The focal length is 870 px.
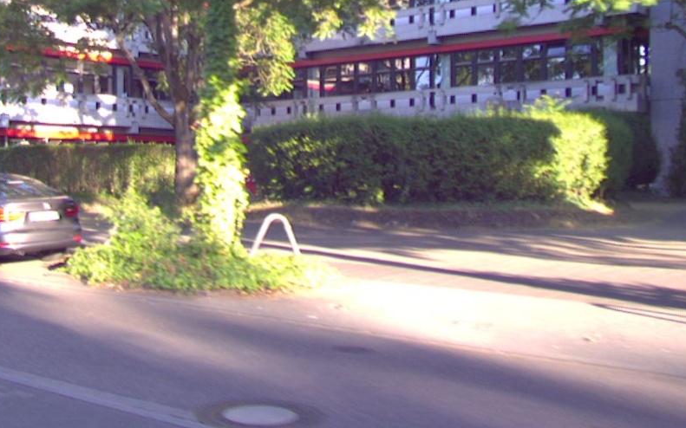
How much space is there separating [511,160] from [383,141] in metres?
2.89

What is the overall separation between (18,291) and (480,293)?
19.4ft

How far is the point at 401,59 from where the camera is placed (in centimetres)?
4613

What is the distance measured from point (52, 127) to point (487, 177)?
30234 mm

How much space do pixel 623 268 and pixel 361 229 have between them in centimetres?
717

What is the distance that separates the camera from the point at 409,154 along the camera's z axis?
19.9 m

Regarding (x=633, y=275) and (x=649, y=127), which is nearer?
(x=633, y=275)

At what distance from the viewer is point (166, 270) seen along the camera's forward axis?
36.3ft

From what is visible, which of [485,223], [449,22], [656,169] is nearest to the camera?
[485,223]

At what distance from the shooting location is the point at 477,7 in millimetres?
42741

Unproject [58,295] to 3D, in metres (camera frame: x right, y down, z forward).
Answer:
(-3.70, 1.03, 11.02)

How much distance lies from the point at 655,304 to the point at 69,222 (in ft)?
27.8

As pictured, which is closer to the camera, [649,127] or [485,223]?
[485,223]

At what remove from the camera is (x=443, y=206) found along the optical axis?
66.3 ft

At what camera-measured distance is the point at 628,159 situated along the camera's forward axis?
75.2 ft

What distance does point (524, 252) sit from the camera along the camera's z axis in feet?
53.0

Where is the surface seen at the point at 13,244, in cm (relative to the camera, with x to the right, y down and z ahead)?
(-496, 46, 1268)

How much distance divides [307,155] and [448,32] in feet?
80.6

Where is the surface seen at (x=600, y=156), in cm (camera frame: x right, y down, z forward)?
(615, -139, 2155)

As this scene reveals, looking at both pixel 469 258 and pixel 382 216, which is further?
pixel 382 216

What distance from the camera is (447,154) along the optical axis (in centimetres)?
1981

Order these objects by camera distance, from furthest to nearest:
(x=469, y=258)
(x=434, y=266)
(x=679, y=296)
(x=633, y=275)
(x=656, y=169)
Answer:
(x=656, y=169) > (x=469, y=258) > (x=434, y=266) > (x=633, y=275) > (x=679, y=296)

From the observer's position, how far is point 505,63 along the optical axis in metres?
43.2
